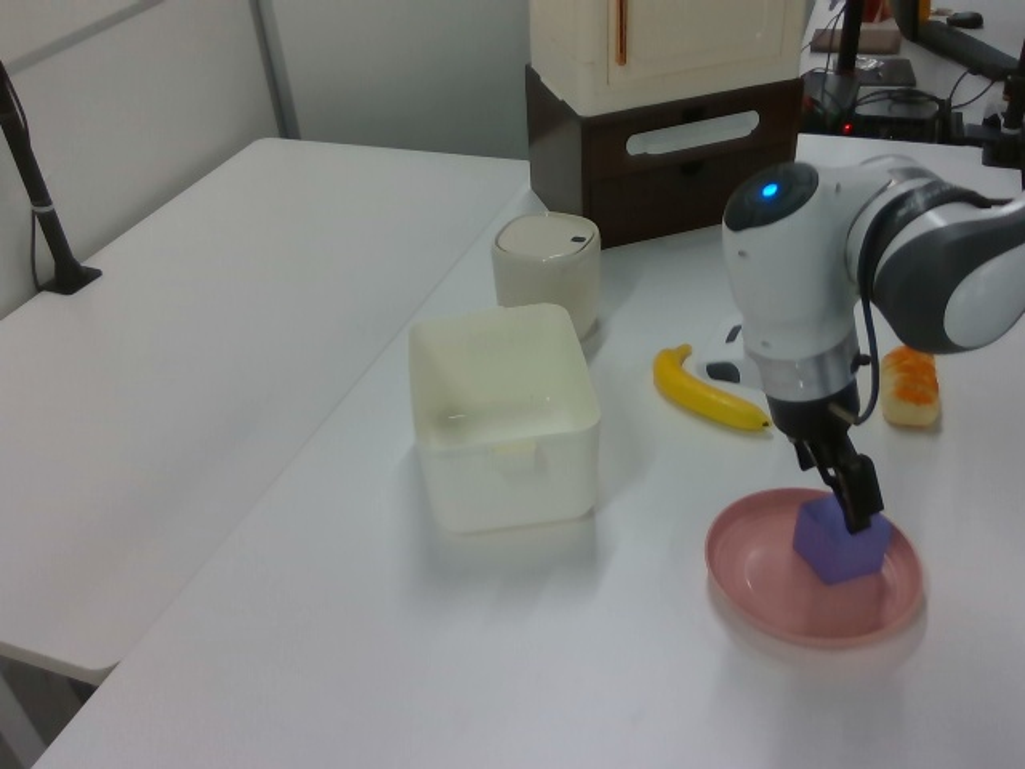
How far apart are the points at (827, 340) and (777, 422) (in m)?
0.114
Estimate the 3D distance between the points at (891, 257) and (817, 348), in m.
0.099
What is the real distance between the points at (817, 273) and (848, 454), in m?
0.192
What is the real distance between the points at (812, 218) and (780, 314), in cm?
7.9
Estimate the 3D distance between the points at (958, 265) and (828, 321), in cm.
12.0
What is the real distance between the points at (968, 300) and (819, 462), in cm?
24.7
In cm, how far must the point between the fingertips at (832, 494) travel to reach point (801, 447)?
5.2
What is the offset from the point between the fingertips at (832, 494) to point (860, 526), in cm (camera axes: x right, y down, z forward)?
1.0, 2.3, -5.0
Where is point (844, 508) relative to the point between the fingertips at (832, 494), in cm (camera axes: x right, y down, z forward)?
-1.2, 0.5, -7.2
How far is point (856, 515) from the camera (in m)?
0.835
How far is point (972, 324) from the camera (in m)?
0.654
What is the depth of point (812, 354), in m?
0.760
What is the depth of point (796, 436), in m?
0.834
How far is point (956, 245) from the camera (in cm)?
64.4
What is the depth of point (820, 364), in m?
0.765
